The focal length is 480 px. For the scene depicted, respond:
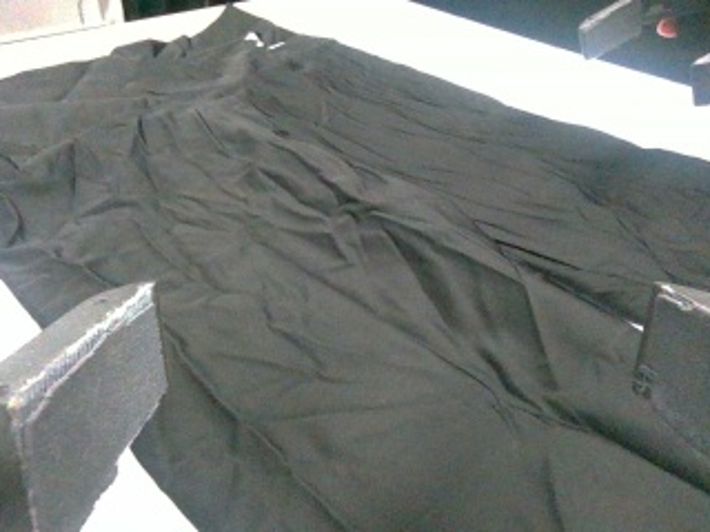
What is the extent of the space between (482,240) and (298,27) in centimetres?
34.3

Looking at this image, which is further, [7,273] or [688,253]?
[688,253]

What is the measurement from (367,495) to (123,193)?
7.20 inches

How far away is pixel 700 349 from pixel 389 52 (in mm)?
430

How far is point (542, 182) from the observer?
0.294 meters

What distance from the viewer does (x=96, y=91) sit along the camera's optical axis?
0.316m

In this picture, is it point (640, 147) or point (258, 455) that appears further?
point (640, 147)

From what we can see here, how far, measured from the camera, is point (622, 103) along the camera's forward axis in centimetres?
41.6

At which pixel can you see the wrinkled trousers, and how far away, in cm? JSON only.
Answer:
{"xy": [351, 256], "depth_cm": 22.5}

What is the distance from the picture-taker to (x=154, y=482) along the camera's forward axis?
0.468 ft

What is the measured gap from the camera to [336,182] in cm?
26.0

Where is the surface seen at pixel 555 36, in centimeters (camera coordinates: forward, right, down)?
(51.7, 21.7, -24.9)

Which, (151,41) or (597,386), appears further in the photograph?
(151,41)

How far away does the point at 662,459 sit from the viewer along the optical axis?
0.165m

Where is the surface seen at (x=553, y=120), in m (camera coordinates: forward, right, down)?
(0.368, 0.152, -0.112)

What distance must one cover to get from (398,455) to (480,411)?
0.118ft

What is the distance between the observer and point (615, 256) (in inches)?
9.78

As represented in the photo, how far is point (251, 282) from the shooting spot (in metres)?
0.207
